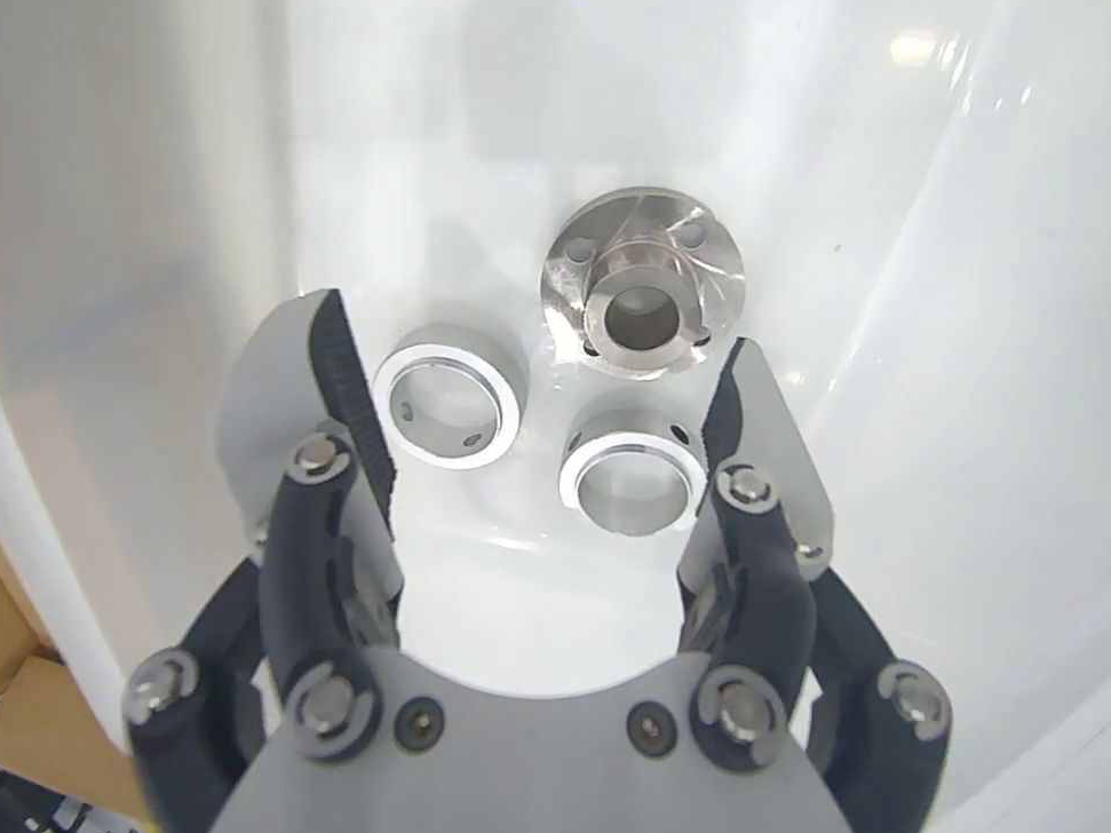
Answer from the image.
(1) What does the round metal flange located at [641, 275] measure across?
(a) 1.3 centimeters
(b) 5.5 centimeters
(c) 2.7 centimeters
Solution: (b)
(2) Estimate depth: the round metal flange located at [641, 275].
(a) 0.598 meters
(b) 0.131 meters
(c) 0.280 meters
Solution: (b)
